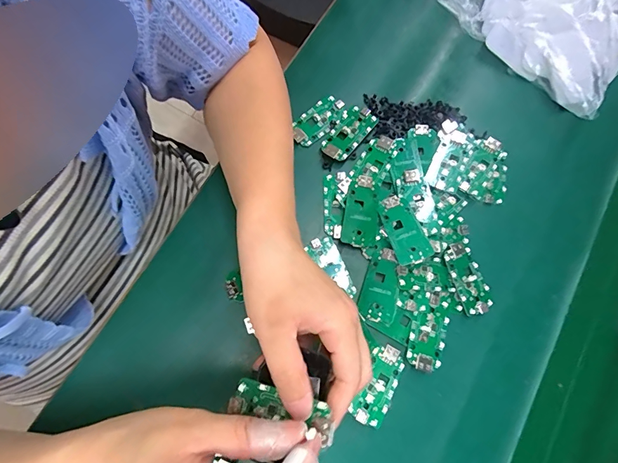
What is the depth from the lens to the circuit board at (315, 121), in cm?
38.2
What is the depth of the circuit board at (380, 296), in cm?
33.7
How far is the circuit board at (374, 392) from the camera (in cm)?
31.9
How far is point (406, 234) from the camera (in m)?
0.339
